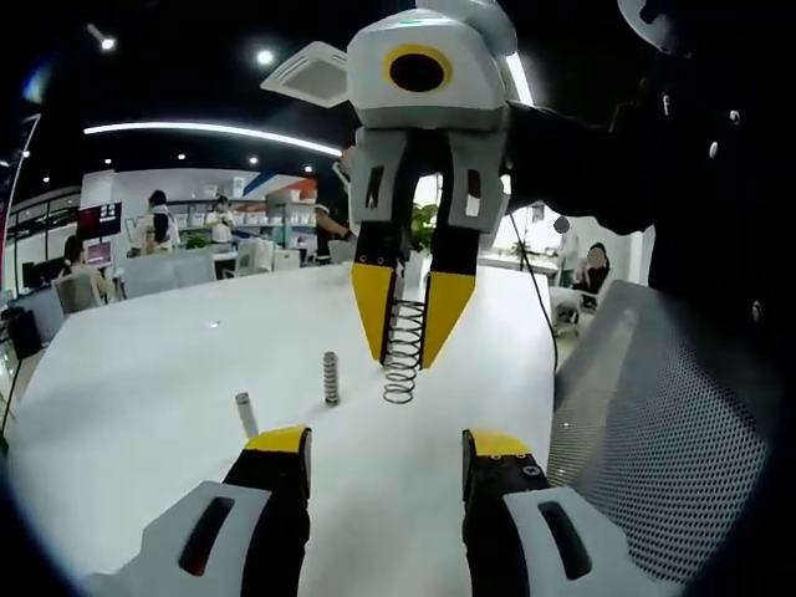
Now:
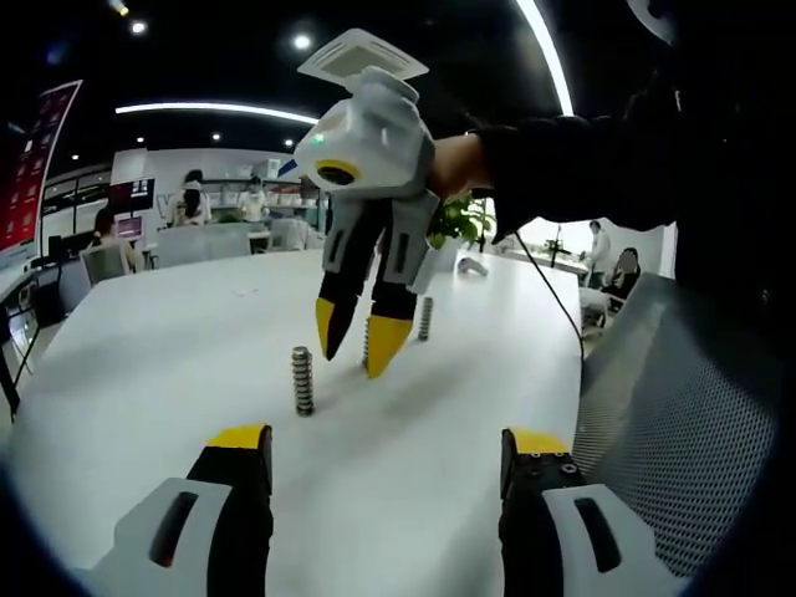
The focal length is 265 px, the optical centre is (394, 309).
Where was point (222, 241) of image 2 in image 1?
[189, 265]
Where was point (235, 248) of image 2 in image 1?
[202, 272]
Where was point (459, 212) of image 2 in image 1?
[421, 225]
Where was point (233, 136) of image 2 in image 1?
[198, 155]
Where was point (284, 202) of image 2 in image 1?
[250, 221]
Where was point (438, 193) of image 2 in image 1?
moved
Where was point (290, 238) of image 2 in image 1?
[257, 257]
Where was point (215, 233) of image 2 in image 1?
[183, 257]
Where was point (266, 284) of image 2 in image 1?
[230, 314]
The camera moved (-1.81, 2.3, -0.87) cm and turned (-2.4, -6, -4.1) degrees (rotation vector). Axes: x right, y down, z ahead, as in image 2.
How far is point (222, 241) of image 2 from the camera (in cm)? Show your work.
In image 1: (189, 265)
Lens distortion: too large to triangulate
Depth ≈ 101.4 cm
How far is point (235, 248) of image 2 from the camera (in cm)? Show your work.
In image 1: (202, 272)
Lens distortion: too large to triangulate
Depth ≈ 107.6 cm
